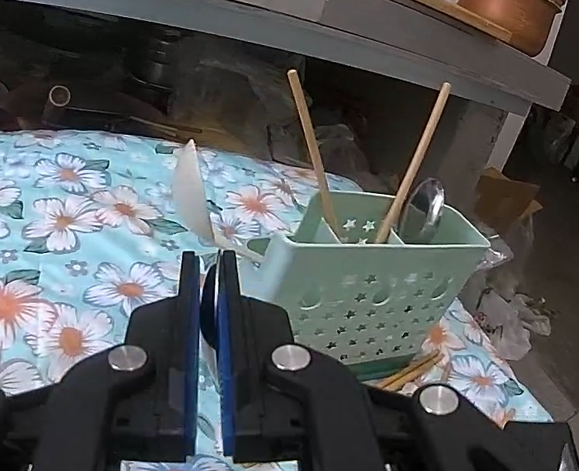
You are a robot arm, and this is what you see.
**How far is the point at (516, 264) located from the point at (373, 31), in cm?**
129.4

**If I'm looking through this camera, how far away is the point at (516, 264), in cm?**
157.1

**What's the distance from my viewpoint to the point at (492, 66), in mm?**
679

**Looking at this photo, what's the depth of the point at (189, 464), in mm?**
262

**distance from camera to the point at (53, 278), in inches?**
12.9

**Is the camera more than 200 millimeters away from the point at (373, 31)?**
Yep

